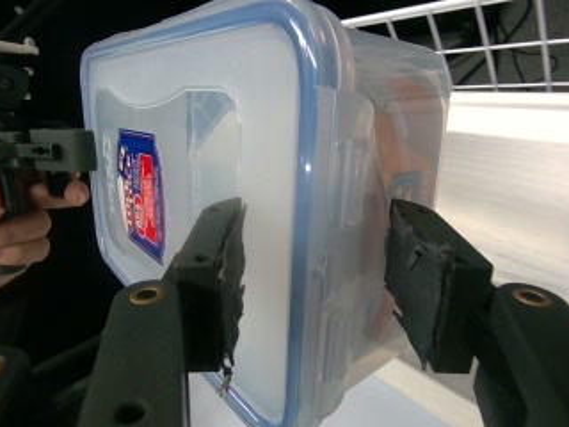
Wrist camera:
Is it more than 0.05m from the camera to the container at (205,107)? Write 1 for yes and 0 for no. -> 1
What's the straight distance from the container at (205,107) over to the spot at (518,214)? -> 0.347m
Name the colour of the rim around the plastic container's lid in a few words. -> Blue
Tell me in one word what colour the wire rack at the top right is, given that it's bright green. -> White
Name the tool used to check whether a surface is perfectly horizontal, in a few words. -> A spirit level
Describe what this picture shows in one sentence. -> A clear plastic container with a blue-edged lid and a red and blue label sits between the worn black jaws of a gripper, with a hand and another dark device visible at the left.
